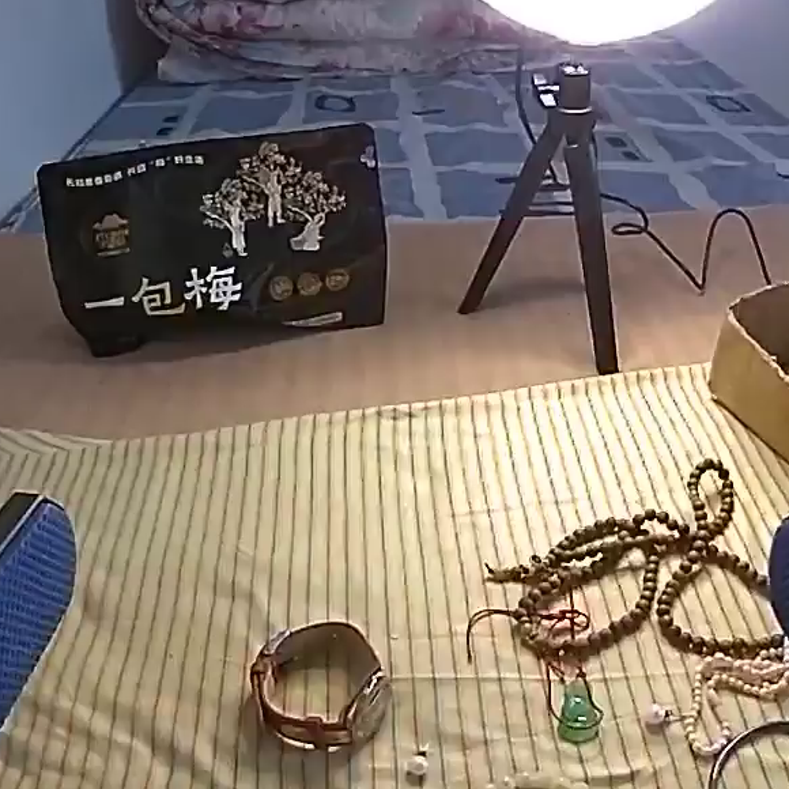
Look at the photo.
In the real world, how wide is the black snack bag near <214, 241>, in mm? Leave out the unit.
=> 130
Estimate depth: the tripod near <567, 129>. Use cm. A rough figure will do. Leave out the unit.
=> 54
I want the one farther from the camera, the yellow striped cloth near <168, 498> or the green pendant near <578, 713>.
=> yellow striped cloth
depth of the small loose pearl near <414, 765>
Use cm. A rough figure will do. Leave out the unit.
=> 30
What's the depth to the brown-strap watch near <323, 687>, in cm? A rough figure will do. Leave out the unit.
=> 34
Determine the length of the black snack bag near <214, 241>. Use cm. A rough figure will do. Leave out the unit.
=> 24
